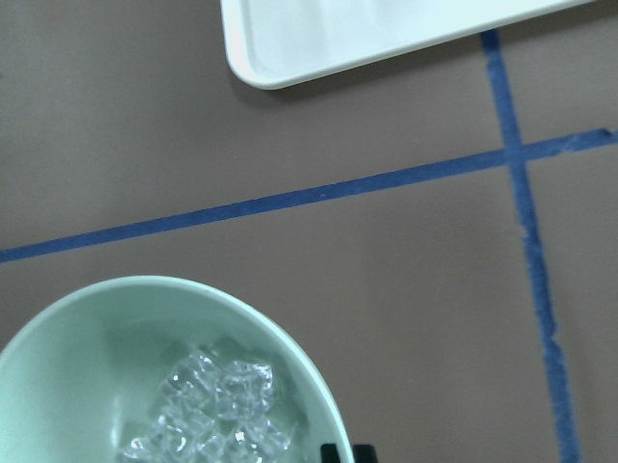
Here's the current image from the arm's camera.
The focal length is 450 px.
[request] What's the depth of the spot at pixel <434, 35> in this frame (cm)? Roughly is fine. Say it as you would aloud.
[reply] twenty-seven centimetres
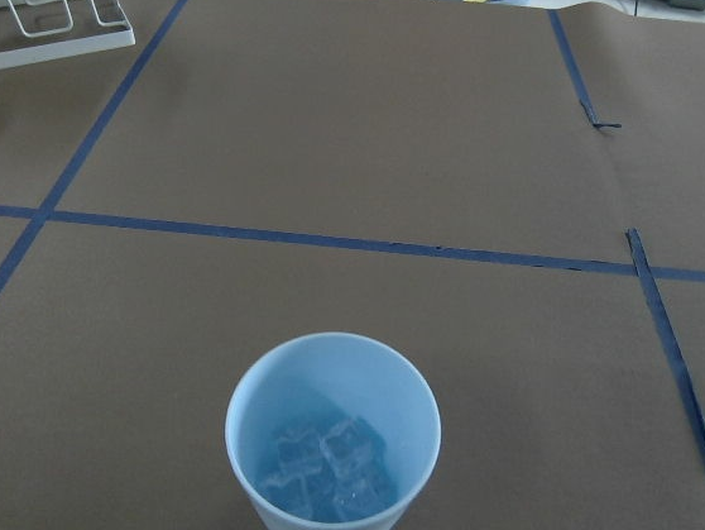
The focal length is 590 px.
[request] What's the depth of the spot at pixel <589, 186> in this frame (cm)? Roughly is fine. Say it as you would aloud.
[reply] forty-four centimetres
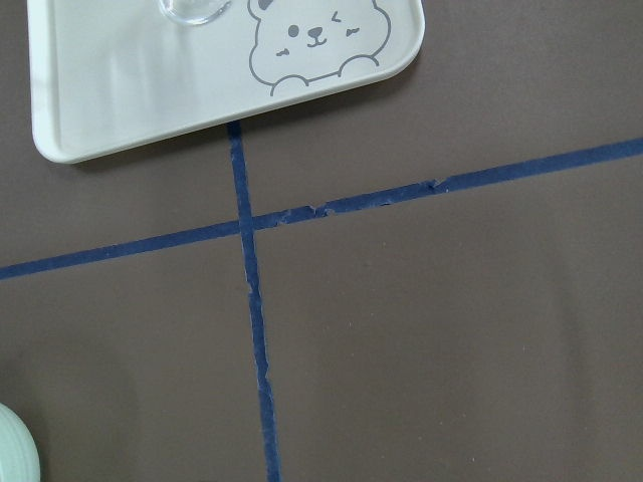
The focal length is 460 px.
[request] What's the depth of the spot at pixel <476, 253> in this frame (cm)? Roughly is fine. Say it as you would aloud.
[reply] twenty-nine centimetres
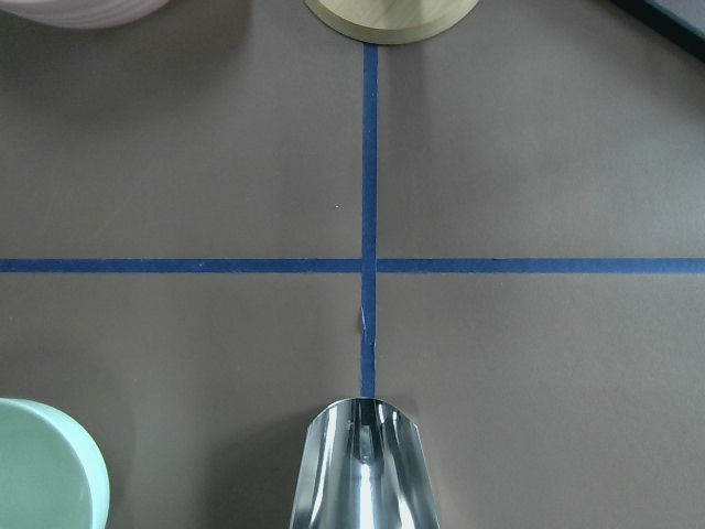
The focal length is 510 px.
[request] What's the depth of the spot at pixel <78, 171> in this frame (cm)? Roughly is fine. Say it as you would aloud.
[reply] thirty-seven centimetres
